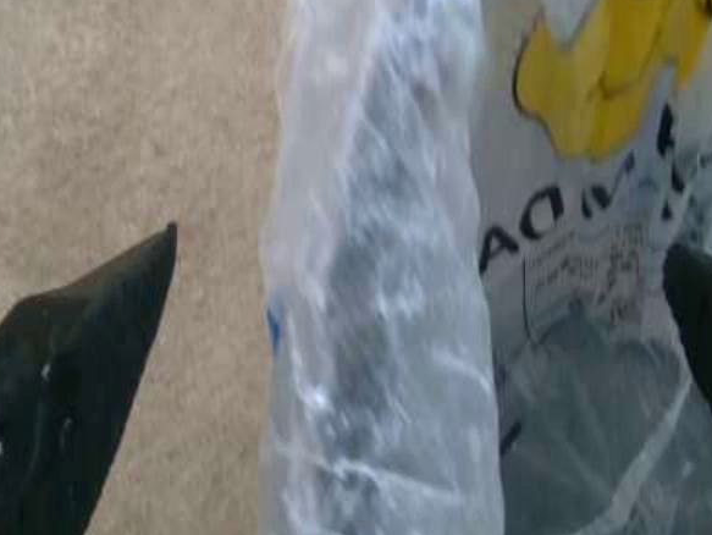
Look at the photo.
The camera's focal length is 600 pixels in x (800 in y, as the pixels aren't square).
For this image, is the camera closer to the surface at 634,496 or not, when compared with the surface at 76,255?
Yes
So how far away from us is the surface at 517,492 in this picture? Reply in plain English.
The estimated depth of the surface at 517,492 from the camera is 27.9 centimetres.
From this vantage point, how far off is the surface at 601,454? Reply in plain English.
From the lens, the surface at 601,454 is about 28.3 centimetres away.
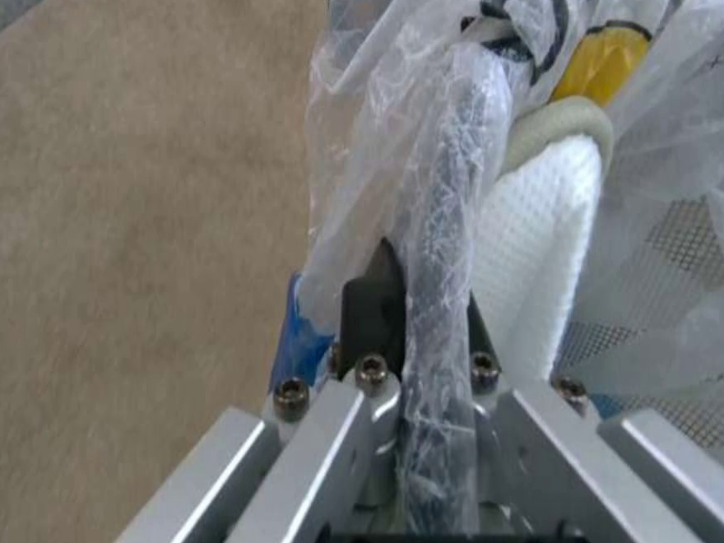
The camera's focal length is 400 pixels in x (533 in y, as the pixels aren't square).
For this image, is the camera closer to the surface at 197,423 or not, when compared with the surface at 603,521?
No
So how far away from us is the surface at 462,228 in this picture? Reply in plain English.
The estimated depth of the surface at 462,228 from the camera is 9.1 centimetres.
From this vantage point, how far off is the surface at 553,136? Reply in plain English.
From the lens, the surface at 553,136 is about 12.5 centimetres away.
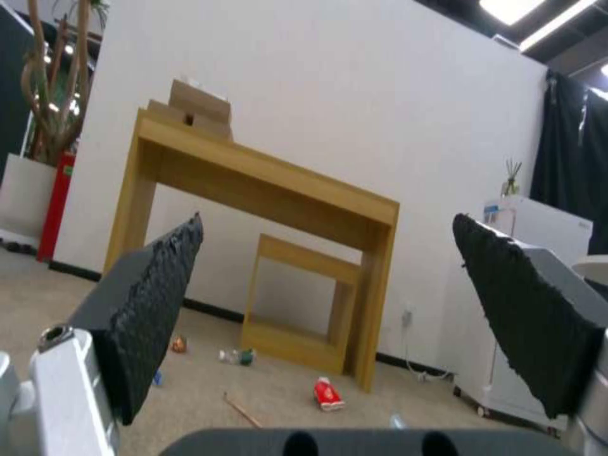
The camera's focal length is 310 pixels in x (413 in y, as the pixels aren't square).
So how far away from us is the surface at 74,150 in this picture? Reply in plain English.
The estimated depth of the surface at 74,150 from the camera is 212.7 centimetres.
From this vantage point, how far off is the surface at 585,44? Reply in plain English.
From the lens, the surface at 585,44 is about 480.3 centimetres away.
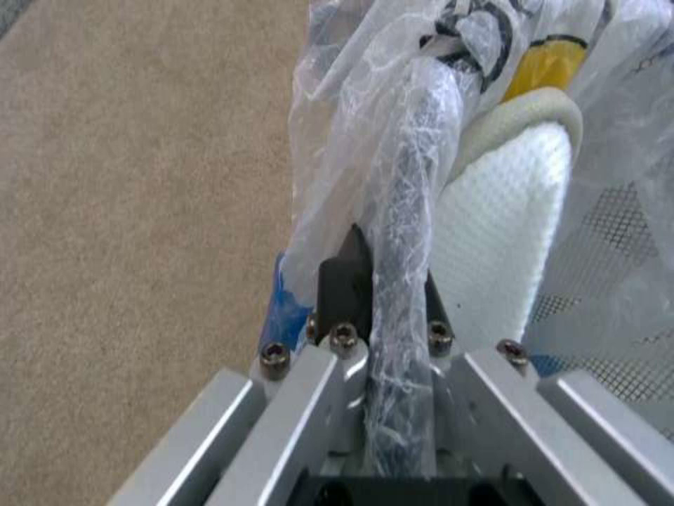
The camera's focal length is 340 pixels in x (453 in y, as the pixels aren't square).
So how far away from us is the surface at 340,177 in this picture? Reply in plain English.
The estimated depth of the surface at 340,177 from the camera is 12.3 centimetres.
From this vantage point, how far off is the surface at 308,396? Reply in plain English.
From the lens, the surface at 308,396 is about 7.4 centimetres away.
